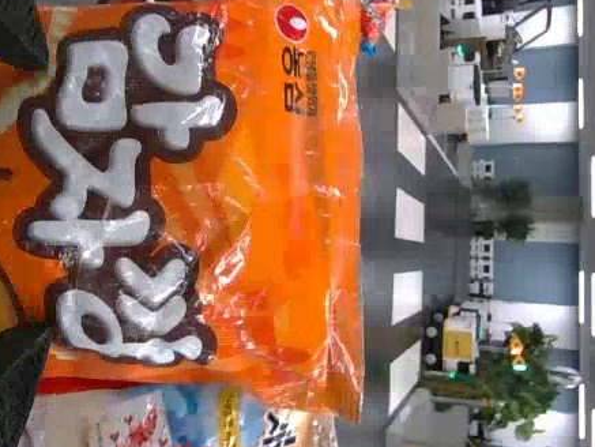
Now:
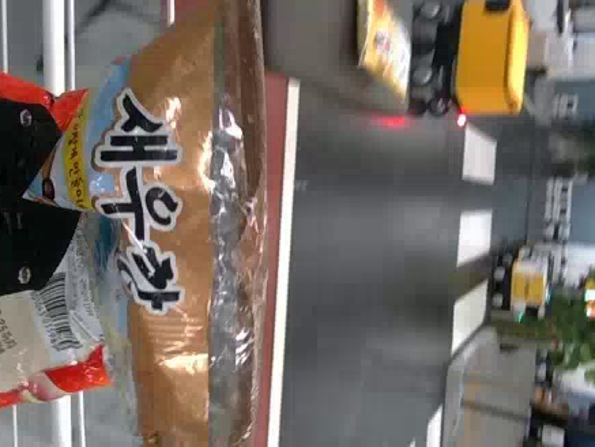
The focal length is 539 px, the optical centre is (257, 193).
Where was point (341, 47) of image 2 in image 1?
hidden
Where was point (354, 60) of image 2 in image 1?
hidden
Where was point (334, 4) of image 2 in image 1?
hidden
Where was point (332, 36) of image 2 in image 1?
hidden
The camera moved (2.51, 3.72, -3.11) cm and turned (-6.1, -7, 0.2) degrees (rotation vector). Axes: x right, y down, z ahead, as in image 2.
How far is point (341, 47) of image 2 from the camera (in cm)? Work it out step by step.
In image 1: hidden, so can't triangulate
Depth by eye ≈ 108.3 cm
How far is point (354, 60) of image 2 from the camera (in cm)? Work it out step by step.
In image 1: hidden, so can't triangulate
Depth by eye ≈ 113.5 cm
